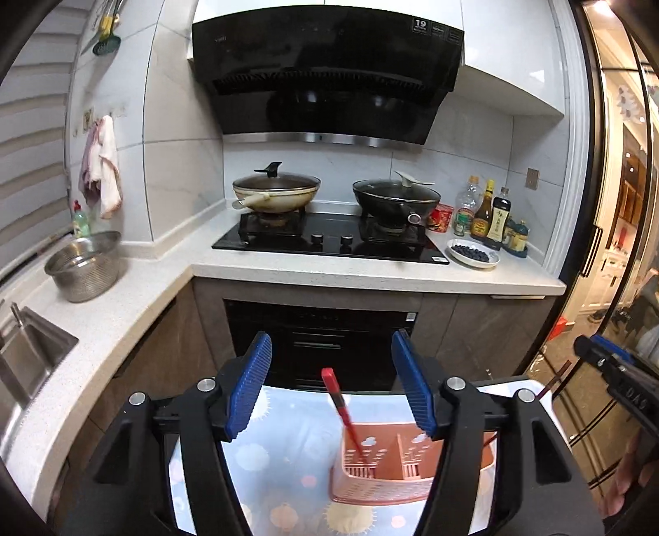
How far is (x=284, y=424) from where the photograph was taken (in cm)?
32.5

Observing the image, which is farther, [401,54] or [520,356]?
[520,356]

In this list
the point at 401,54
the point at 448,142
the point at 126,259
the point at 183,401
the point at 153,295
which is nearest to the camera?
the point at 183,401

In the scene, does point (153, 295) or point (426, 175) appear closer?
point (153, 295)

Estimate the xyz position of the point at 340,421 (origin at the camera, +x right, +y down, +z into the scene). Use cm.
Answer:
(1.6, 23.2, 33.1)

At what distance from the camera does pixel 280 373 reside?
873mm

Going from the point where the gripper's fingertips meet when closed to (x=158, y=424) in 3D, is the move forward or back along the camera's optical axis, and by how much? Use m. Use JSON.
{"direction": "back", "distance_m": 0.074}

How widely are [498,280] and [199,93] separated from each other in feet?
4.115

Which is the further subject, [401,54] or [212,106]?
[212,106]

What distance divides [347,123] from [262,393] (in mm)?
984

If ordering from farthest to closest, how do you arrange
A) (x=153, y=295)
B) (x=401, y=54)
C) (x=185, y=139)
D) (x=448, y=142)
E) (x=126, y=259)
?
(x=448, y=142), (x=185, y=139), (x=126, y=259), (x=401, y=54), (x=153, y=295)

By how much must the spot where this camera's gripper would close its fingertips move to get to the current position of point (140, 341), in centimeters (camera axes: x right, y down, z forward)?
(-41.6, 12.8, 29.6)

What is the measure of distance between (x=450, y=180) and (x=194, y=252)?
1.140 meters

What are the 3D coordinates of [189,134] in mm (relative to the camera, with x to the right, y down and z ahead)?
(-512, -485, 731)

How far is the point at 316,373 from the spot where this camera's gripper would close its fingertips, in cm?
81.2

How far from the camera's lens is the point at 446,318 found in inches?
28.85

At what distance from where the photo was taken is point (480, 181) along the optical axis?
3.478 feet

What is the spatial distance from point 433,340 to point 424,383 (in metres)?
0.794

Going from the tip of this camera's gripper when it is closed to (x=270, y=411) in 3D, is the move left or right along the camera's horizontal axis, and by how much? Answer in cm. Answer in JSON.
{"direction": "left", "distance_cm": 9.1}

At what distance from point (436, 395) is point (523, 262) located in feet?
3.569

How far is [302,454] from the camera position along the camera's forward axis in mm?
287

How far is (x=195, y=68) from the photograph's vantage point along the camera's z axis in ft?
1.921

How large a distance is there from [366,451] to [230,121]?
3.825ft

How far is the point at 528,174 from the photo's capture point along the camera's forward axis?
0.869m

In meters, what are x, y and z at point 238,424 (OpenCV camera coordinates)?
(-0.029, 0.050, 0.067)

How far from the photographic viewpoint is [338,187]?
1128 millimetres

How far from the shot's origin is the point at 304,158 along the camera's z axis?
106.9cm
